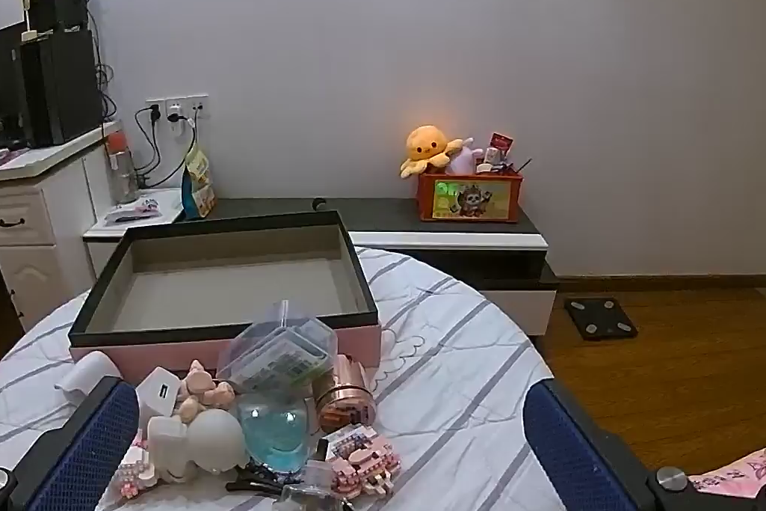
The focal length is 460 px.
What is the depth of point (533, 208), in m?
1.626
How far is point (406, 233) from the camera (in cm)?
137.1
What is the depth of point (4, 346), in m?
1.494
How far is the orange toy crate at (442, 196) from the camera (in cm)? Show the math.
True size ≈ 14.5 cm
Edges: (469, 221), (470, 176)
Size in the image = sqrt((470 - 469)^2 + (221 - 176)^2) = 45 px
Depth = focal length * true size / size in the image = 460 * 14.5 / 45 = 148.2 cm
